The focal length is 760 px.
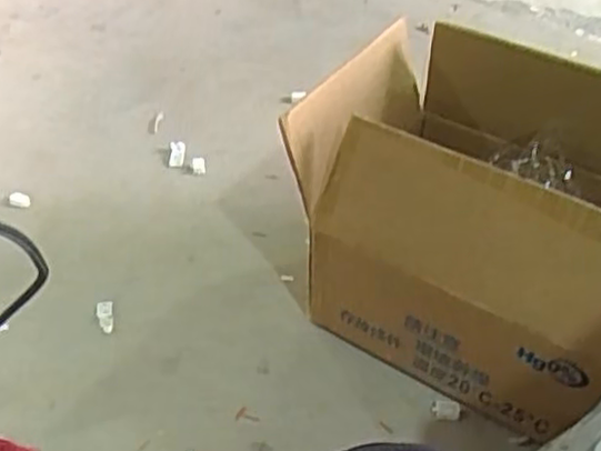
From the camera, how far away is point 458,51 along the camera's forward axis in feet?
2.994

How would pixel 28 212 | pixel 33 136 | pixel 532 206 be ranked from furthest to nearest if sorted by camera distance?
pixel 33 136, pixel 28 212, pixel 532 206

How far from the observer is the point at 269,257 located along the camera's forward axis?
43.04 inches

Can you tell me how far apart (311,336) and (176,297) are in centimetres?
19.4

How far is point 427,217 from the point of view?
80.9 centimetres

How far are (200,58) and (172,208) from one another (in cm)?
41.4

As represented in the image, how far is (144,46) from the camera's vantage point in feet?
4.912

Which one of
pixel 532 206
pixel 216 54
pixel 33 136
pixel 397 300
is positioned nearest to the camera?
pixel 532 206

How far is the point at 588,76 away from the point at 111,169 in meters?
0.737

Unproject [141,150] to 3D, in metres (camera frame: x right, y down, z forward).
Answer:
(-0.269, -0.126, 1.279)

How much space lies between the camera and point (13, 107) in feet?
4.453

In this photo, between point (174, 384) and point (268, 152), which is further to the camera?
point (268, 152)

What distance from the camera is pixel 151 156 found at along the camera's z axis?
4.143ft

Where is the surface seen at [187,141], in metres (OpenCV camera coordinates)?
(-0.196, -0.144, 1.307)

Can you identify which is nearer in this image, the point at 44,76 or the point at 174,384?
the point at 174,384

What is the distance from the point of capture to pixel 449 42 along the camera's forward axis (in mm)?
911

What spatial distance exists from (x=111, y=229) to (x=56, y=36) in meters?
0.591

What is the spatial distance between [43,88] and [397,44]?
0.746m

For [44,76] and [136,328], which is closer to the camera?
[136,328]

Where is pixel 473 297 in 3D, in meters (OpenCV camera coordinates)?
(0.178, 0.074, 0.795)

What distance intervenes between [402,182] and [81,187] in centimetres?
60.7

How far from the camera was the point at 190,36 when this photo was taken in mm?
1519

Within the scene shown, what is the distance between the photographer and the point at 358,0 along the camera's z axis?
5.349 feet
